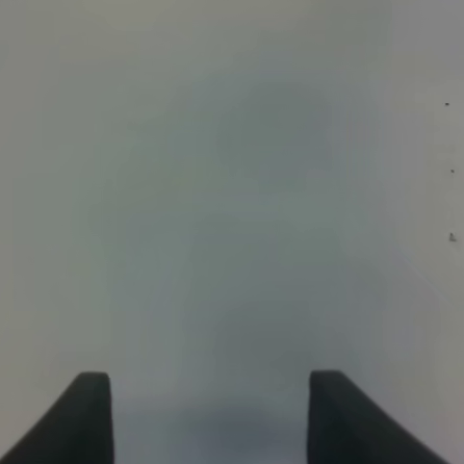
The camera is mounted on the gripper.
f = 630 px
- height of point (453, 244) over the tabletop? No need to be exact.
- 0 cm
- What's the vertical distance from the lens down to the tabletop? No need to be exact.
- 39 cm
